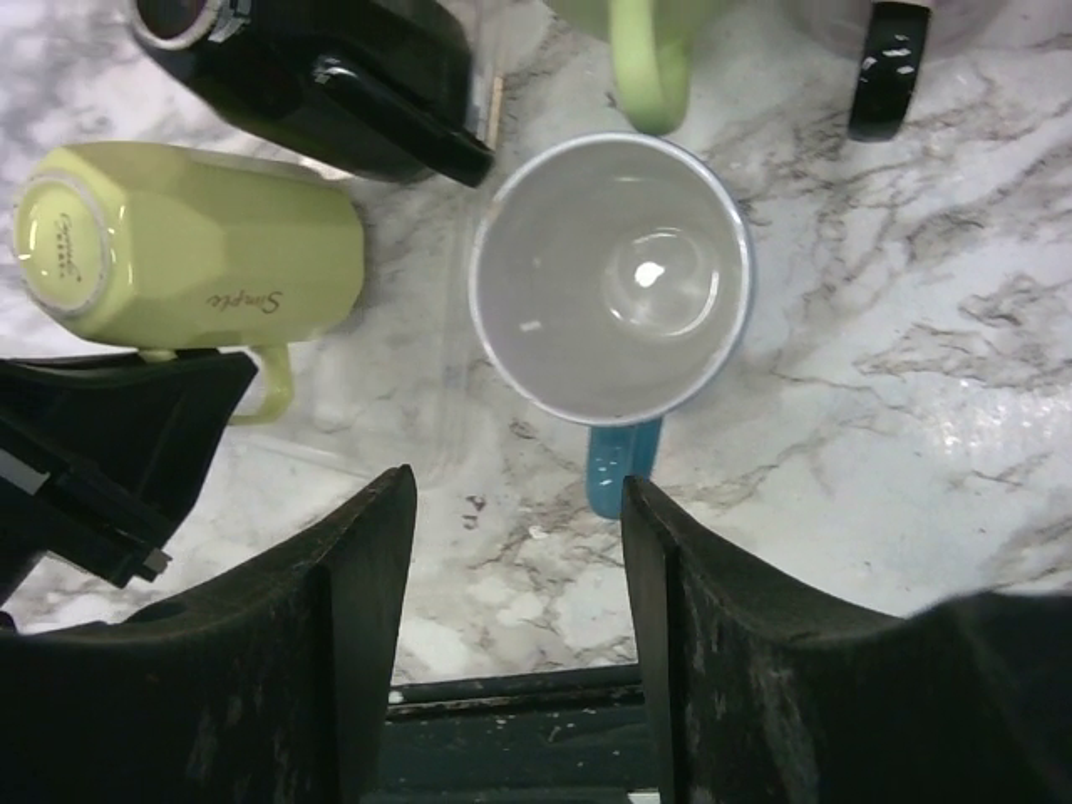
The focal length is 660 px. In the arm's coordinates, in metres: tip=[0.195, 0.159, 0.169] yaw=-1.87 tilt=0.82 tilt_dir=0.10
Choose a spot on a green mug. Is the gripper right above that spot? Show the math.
Green mug: pixel (649, 34)
Spot straight below the gripper: (605, 442)
Error right in the image: about 0.016 m
Error up in the image: about 0.118 m
Image right, in the arm's axes = (cos(yaw), sin(yaw)) = (cos(-1.87), sin(-1.87)) = (-0.295, -0.956)
Image up, in the arm's axes = (-sin(yaw), cos(yaw)) = (0.956, -0.295)
Move = error right * image right + error up * image up = 0.016 * (-0.295, -0.956) + 0.118 * (0.956, -0.295) = (0.108, -0.050) m
New position = tip + move = (0.195, 0.159) + (0.108, -0.050) = (0.303, 0.109) m
Length of the move = sqrt(0.108^2 + (-0.050)^2) = 0.119 m
Lined up (within 0.02 m)? 0.119 >= 0.02, so no
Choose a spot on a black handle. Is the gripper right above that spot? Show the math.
Black handle: pixel (891, 59)
Spot straight below the gripper: (605, 442)
Error right in the image: about 0.079 m
Error up in the image: about 0.106 m
Image right, in the arm's axes = (cos(yaw), sin(yaw)) = (cos(-1.87), sin(-1.87)) = (-0.295, -0.956)
Image up, in the arm's axes = (-sin(yaw), cos(yaw)) = (0.956, -0.295)
Move = error right * image right + error up * image up = 0.079 * (-0.295, -0.956) + 0.106 * (0.956, -0.295) = (0.078, -0.107) m
New position = tip + move = (0.195, 0.159) + (0.078, -0.107) = (0.273, 0.052) m
Length of the move = sqrt(0.078^2 + (-0.107)^2) = 0.132 m
Lined up (within 0.02 m)? 0.132 >= 0.02, so no
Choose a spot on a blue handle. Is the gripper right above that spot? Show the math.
Blue handle: pixel (620, 451)
Spot straight below the gripper: (605, 442)
Error right in the image: about 0.005 m
Error up in the image: about -0.003 m
Image right, in the arm's axes = (cos(yaw), sin(yaw)) = (cos(-1.87), sin(-1.87)) = (-0.295, -0.956)
Image up, in the arm's axes = (-sin(yaw), cos(yaw)) = (0.956, -0.295)
Move = error right * image right + error up * image up = 0.005 * (-0.295, -0.956) + (-0.003) * (0.956, -0.295) = (-0.004, -0.004) m
New position = tip + move = (0.195, 0.159) + (-0.004, -0.004) = (0.191, 0.155) m
Length of the move = sqrt((-0.004)^2 + (-0.004)^2) = 0.006 m
Lined up (within 0.02 m)? 0.006 < 0.02, so yes
